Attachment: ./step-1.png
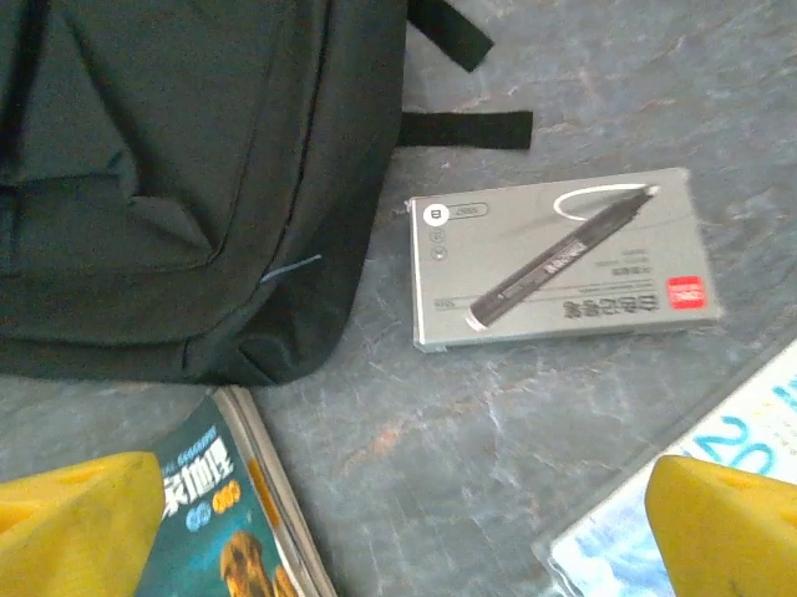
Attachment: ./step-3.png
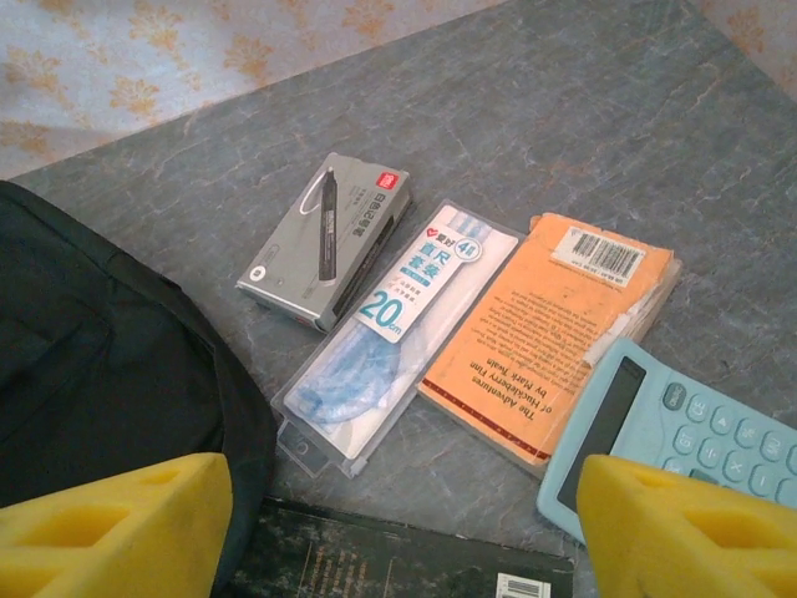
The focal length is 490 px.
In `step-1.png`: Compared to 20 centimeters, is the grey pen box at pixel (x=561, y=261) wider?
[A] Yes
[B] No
B

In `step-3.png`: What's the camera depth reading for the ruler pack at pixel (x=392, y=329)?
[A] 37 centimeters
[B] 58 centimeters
A

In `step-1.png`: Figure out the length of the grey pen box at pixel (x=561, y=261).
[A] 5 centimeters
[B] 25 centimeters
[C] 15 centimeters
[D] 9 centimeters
C

